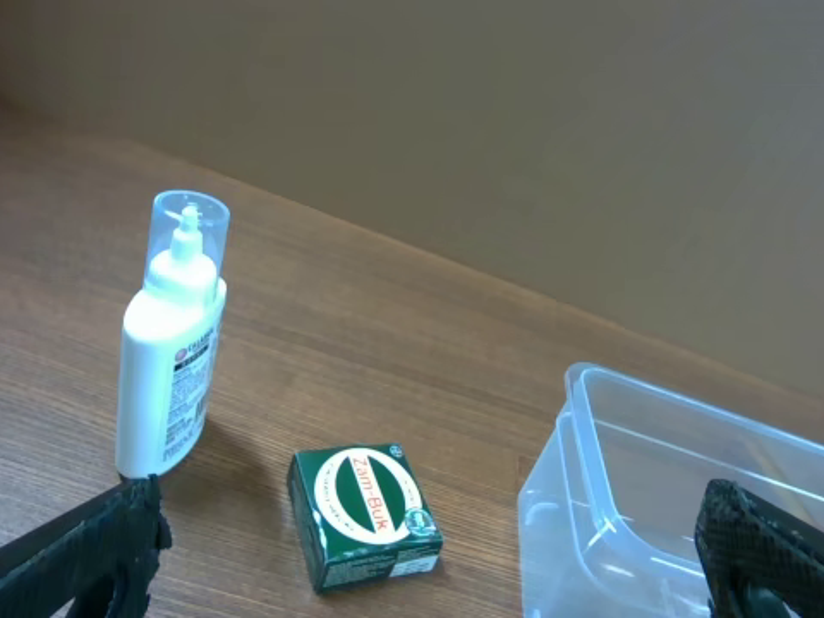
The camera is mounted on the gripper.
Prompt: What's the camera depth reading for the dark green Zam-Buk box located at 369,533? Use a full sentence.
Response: Looking through the camera, the dark green Zam-Buk box located at 369,533 is about 25.9 centimetres away.

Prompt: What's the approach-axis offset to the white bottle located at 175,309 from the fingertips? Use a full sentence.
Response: The along-axis distance from the fingertips to the white bottle located at 175,309 works out to 13.5 centimetres.

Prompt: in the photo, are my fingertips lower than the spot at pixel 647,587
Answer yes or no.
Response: No.

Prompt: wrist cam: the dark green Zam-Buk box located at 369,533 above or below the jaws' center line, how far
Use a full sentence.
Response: In the end effector frame, the vertical misalignment between the approach axis and the dark green Zam-Buk box located at 369,533 is 13.5 centimetres down.

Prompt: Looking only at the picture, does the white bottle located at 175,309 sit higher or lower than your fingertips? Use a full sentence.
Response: The white bottle located at 175,309 is higher in the picture.

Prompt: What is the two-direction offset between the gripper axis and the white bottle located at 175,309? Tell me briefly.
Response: You'd move 10.6 centimetres left and 2.9 centimetres down.

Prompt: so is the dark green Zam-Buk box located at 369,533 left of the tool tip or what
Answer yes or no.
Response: yes

